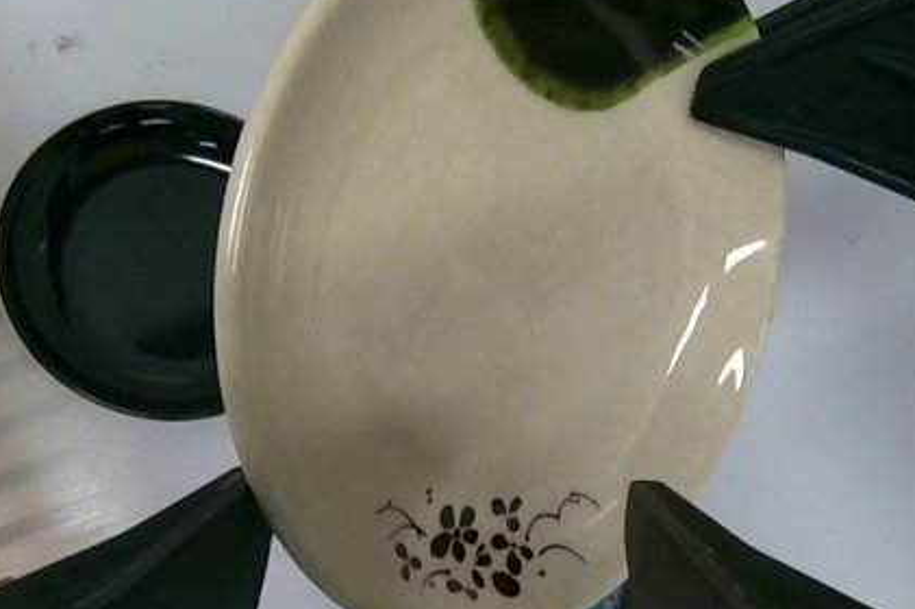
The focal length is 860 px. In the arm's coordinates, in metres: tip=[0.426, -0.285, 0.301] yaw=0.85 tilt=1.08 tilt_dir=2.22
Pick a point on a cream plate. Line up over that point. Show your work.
Cream plate: pixel (500, 266)
Going straight down, the gripper lands at: (409, 494)
Error right in the picture: about 0.017 m
Error up in the picture: about 0.048 m
Picture right, in the arm's axes = (cos(yaw), sin(yaw)) = (cos(0.85), sin(0.85)) = (0.660, 0.751)
Picture up, in the arm's axes = (-sin(yaw), cos(yaw)) = (-0.751, 0.660)
Move = error right * picture right + error up * picture up = 0.017 * (0.660, 0.751) + 0.048 * (-0.751, 0.660) = (-0.025, 0.044) m
Target = tip + move = (0.426, -0.285) + (-0.025, 0.044) = (0.401, -0.241) m
Length of the move = sqrt((-0.025)^2 + 0.044^2) = 0.051 m
Lined up already (within 0.02 m)? 0.051 >= 0.02, so no
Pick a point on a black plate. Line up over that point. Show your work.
Black plate: pixel (114, 212)
Going straight down, the gripper lands at: (409, 494)
Error right in the picture: about -0.075 m
Error up in the picture: about 0.137 m
Picture right, in the arm's axes = (cos(yaw), sin(yaw)) = (cos(0.85), sin(0.85)) = (0.660, 0.751)
Picture up, in the arm's axes = (-sin(yaw), cos(yaw)) = (-0.751, 0.660)
Move = error right * picture right + error up * picture up = -0.075 * (0.660, 0.751) + 0.137 * (-0.751, 0.660) = (-0.152, 0.034) m
Target = tip + move = (0.426, -0.285) + (-0.152, 0.034) = (0.274, -0.251) m
Length of the move = sqrt((-0.152)^2 + 0.034^2) = 0.156 m
Lined up already (within 0.02 m)? 0.156 >= 0.02, so no
